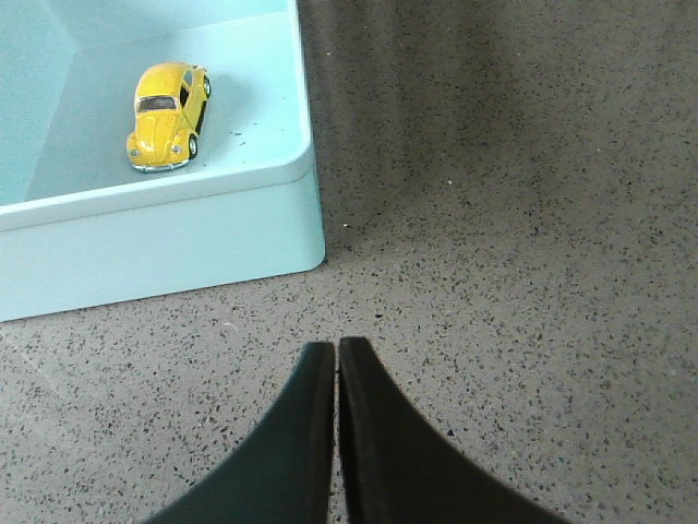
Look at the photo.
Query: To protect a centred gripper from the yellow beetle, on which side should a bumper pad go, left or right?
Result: left
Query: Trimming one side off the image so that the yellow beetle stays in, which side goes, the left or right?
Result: right
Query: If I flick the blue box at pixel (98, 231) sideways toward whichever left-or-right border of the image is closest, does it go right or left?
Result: left
